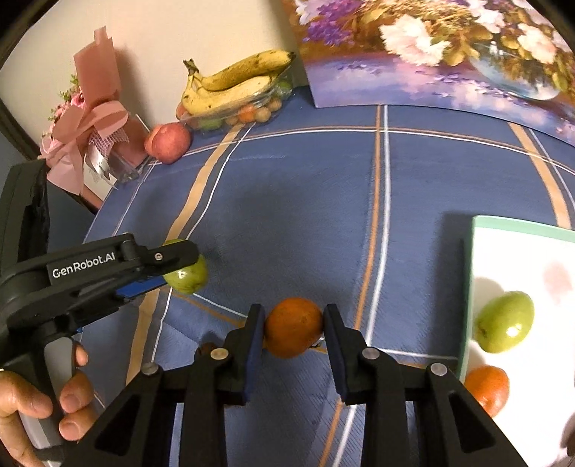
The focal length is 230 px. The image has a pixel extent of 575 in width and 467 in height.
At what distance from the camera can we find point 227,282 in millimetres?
201

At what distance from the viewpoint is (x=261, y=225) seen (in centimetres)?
21.9

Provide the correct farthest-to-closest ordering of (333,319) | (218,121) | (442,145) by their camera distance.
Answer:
(218,121) > (442,145) > (333,319)

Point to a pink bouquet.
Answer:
(90,132)

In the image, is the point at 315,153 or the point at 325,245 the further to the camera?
the point at 315,153

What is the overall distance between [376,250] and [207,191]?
215mm

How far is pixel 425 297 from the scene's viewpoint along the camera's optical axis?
0.137 m

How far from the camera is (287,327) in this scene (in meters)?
0.106

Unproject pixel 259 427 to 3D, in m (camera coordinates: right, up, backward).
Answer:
(-0.022, -0.144, -0.126)

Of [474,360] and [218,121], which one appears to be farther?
[218,121]

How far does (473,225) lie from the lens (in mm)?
120

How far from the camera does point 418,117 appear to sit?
0.743 feet

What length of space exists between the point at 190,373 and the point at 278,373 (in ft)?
0.352

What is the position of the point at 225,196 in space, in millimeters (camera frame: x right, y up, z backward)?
(-72, 44, -261)

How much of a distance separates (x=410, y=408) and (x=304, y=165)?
239 millimetres

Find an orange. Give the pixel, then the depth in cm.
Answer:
(293,327), 10.6 cm

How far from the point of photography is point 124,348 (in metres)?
0.206

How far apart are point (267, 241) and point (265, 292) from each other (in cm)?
4.8

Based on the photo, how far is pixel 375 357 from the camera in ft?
0.221
